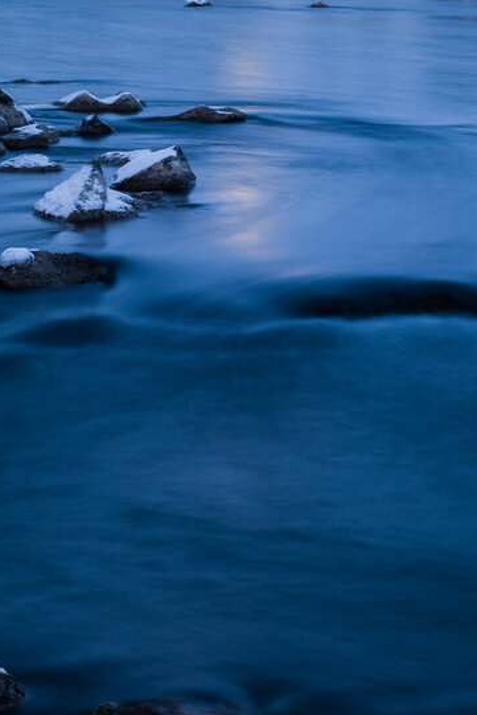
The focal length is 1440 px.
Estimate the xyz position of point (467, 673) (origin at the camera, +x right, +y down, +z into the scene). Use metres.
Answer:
(0.35, 0.49, 2.28)

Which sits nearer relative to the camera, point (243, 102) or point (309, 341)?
point (309, 341)

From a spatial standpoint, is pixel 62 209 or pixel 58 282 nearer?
pixel 58 282

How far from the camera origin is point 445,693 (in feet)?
7.27

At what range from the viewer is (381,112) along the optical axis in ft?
29.4

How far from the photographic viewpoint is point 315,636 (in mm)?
2383

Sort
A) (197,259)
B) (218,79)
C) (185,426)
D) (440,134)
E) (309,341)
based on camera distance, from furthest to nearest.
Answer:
1. (218,79)
2. (440,134)
3. (197,259)
4. (309,341)
5. (185,426)

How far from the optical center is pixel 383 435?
3351 mm

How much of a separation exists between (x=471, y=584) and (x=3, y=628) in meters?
0.82

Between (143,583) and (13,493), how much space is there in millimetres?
543

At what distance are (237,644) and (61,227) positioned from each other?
3.21 m

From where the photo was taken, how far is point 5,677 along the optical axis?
84.7 inches

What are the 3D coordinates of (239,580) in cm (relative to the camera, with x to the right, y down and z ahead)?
(0, 39, 257)

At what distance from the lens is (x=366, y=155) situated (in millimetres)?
7379

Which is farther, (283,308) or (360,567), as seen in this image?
(283,308)

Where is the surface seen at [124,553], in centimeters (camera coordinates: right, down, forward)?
(-21, 36, 269)

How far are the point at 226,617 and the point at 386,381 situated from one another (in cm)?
139

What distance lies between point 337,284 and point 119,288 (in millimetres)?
693

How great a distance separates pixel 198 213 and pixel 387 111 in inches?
145

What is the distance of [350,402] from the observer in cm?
357

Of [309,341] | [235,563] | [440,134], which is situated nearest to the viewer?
[235,563]

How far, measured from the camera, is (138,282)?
4.58 m

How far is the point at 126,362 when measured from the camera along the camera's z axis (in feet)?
12.9
